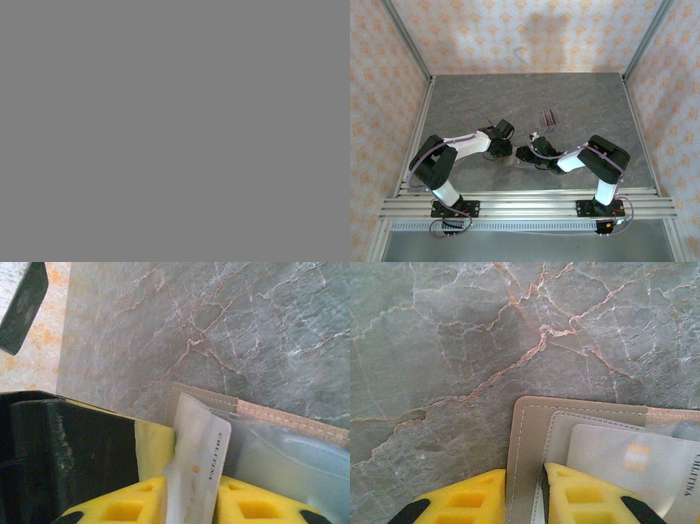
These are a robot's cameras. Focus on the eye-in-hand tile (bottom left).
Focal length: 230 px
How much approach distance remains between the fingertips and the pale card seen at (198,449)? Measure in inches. 0.4 in.
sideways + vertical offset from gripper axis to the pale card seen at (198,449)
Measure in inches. Right 0.1 in / up 0.4 in.
